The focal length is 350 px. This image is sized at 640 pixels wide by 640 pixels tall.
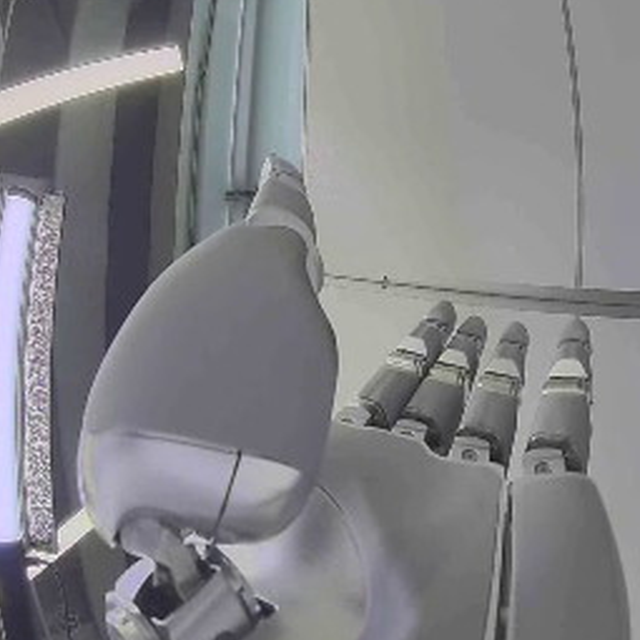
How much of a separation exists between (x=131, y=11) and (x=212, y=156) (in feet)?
2.566

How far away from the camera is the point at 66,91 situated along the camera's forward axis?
0.920 m

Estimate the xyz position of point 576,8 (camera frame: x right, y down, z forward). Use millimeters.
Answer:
(597, -532, 494)

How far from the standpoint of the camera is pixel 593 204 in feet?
1.933

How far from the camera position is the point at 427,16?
2.377 feet

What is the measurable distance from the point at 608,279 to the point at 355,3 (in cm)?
94.5

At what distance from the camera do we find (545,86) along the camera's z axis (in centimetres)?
59.3

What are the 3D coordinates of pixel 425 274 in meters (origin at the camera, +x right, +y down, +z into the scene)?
(0.288, -0.093, 0.900)

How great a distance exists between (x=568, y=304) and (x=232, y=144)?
1731mm

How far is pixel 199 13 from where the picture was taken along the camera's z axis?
4.261 ft

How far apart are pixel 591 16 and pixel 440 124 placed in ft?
1.462

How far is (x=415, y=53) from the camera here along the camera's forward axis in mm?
776

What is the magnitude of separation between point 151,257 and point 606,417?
1.972m

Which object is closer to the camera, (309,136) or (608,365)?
(608,365)

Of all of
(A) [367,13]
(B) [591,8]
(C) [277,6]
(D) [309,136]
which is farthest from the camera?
(C) [277,6]

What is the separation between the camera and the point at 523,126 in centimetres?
65.3

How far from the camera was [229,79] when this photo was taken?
160.5cm

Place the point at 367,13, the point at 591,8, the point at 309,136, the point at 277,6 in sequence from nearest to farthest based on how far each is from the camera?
the point at 591,8
the point at 367,13
the point at 309,136
the point at 277,6

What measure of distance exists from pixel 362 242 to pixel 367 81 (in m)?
0.393

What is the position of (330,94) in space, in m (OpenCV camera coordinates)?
(0.031, -0.575, 0.978)

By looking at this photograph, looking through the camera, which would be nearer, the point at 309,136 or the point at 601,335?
the point at 601,335

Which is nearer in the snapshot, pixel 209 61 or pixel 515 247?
pixel 515 247

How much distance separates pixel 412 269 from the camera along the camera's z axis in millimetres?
923
